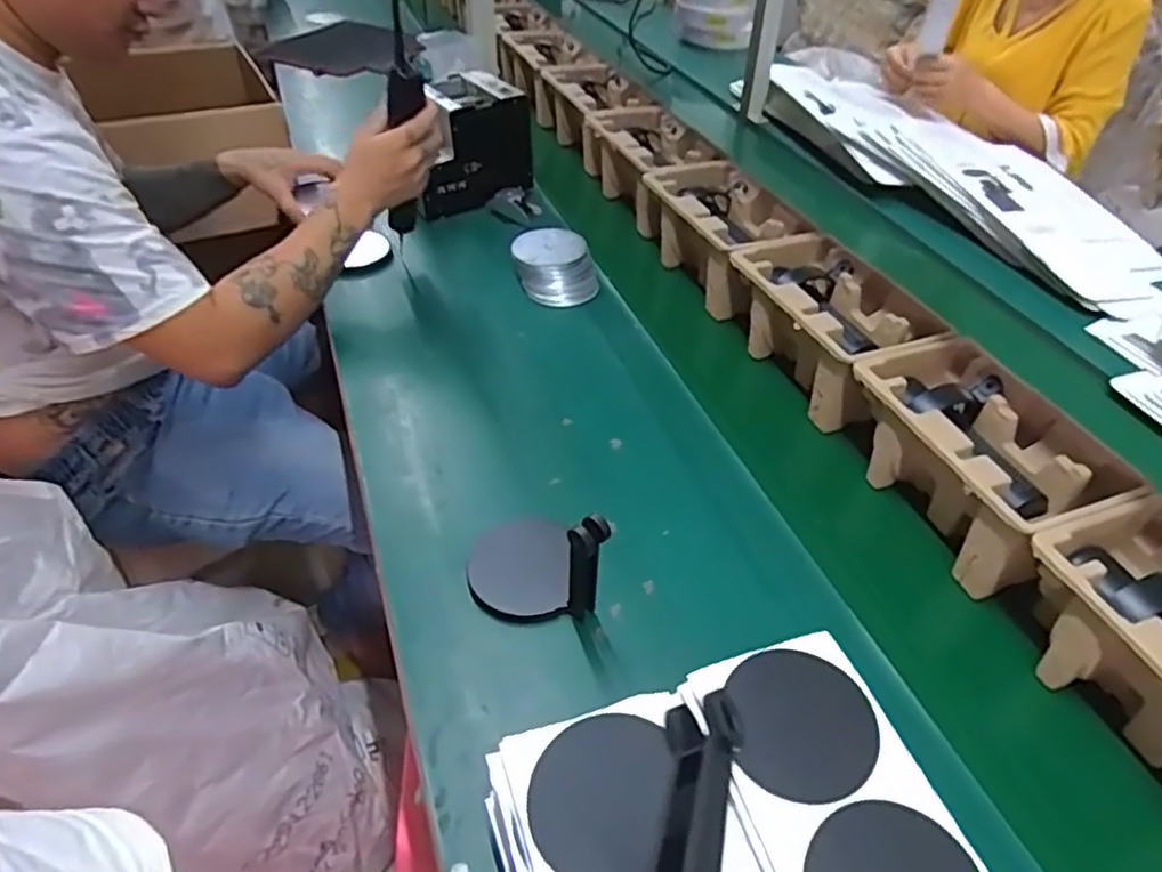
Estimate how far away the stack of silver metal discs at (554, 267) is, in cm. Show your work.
Edges: (514, 268), (595, 269)
Actual span ~ 10.3 cm
Span in the image = sqrt((595 - 514)**2 + (269 - 268)**2) = 81 px
Focal length ~ 730 px
Distance = focal length * actual span / span in the image = 730 * 10.3 / 81 = 92.8 cm
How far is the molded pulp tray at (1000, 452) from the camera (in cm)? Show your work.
Edges: (855, 365), (1037, 573)
Actual span ~ 25.7 cm
Span in the image = sqrt((1037 - 855)**2 + (573 - 365)**2) = 276 px
Distance = focal length * actual span / span in the image = 730 * 25.7 / 276 = 68.0 cm
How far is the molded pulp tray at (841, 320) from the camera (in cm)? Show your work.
Edges: (732, 256), (951, 331)
Actual span ~ 26.0 cm
Span in the image = sqrt((951 - 732)**2 + (331 - 256)**2) = 231 px
Distance = focal length * actual span / span in the image = 730 * 26.0 / 231 = 82.2 cm
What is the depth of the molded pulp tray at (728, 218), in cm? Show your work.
Edges: (659, 229), (816, 229)
Actual span ~ 20.9 cm
Span in the image = 816 - 659 = 157 px
Distance = focal length * actual span / span in the image = 730 * 20.9 / 157 = 97.2 cm
